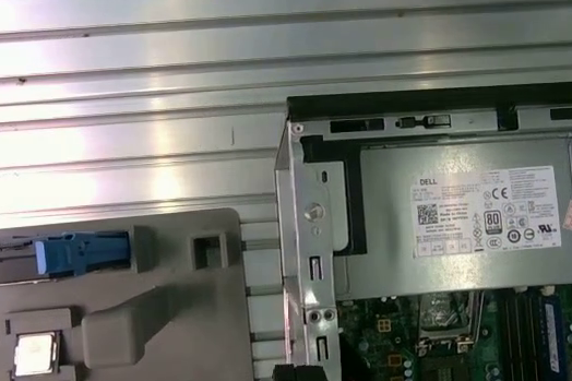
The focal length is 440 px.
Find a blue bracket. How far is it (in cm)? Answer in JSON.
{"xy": [70, 252], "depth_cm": 22.8}
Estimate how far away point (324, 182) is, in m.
0.209
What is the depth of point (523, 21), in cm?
39.2
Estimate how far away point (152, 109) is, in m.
0.381
